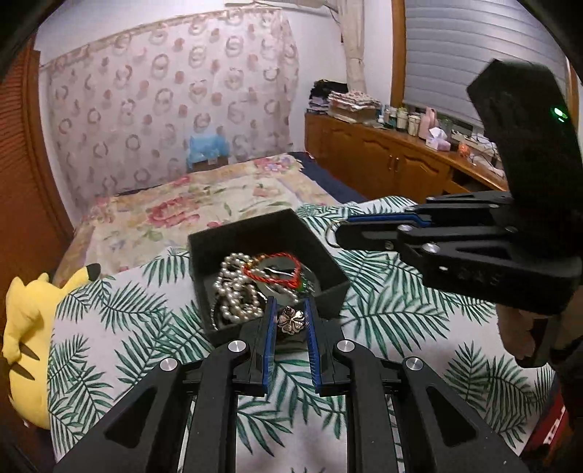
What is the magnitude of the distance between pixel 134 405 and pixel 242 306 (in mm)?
160

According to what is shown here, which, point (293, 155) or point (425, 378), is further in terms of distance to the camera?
point (293, 155)

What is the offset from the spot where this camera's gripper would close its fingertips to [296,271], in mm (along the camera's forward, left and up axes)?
(105, -5, 10)

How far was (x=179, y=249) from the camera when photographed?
2.393 ft

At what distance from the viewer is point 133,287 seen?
243 millimetres

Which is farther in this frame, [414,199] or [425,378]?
[414,199]

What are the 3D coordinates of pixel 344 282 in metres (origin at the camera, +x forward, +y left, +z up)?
(0.198, -0.048, -0.032)

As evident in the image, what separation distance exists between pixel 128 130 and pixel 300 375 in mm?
2062

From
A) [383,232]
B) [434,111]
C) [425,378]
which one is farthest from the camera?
[434,111]

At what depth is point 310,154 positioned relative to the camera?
2162 mm

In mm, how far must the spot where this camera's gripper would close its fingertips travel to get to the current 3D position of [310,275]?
120

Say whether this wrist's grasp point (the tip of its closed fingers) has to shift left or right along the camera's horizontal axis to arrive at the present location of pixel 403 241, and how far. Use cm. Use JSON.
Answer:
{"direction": "right", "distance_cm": 5.4}

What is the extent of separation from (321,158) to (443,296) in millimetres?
1997

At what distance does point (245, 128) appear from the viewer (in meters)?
1.80

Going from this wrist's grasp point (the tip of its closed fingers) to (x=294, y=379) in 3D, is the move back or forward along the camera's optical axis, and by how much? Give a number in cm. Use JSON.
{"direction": "forward", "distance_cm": 4.4}

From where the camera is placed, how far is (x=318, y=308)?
0.628 ft

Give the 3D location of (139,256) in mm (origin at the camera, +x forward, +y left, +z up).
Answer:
(692, 559, -33)

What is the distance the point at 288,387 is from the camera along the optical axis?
6.66 inches

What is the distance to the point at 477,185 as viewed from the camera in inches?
34.44

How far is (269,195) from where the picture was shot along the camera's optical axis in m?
1.03

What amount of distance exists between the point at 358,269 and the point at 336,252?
0.04 metres

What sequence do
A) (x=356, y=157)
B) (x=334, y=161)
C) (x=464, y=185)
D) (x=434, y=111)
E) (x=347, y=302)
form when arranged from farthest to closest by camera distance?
(x=334, y=161) > (x=356, y=157) > (x=434, y=111) > (x=464, y=185) > (x=347, y=302)

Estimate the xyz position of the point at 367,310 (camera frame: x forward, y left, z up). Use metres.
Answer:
(0.230, -0.083, -0.069)

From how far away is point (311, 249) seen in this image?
246mm

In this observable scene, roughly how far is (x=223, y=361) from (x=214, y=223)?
85.1cm

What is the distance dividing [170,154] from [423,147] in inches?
76.15

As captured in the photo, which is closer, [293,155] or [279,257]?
[279,257]
